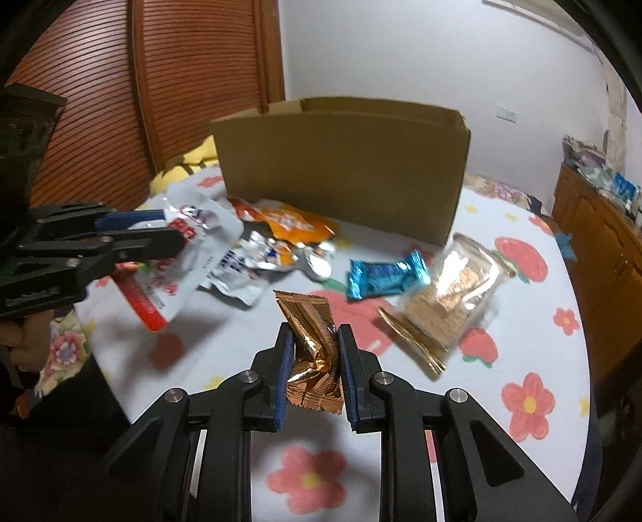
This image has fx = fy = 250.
Looking at this photo, what's the depth of pixel <382, 82>?
Answer: 1526 millimetres
pixel <129, 225> further from lens than pixel <255, 160>
Answer: no
How far does pixel <198, 169> lie from the point of view of this shot?
Answer: 672 millimetres
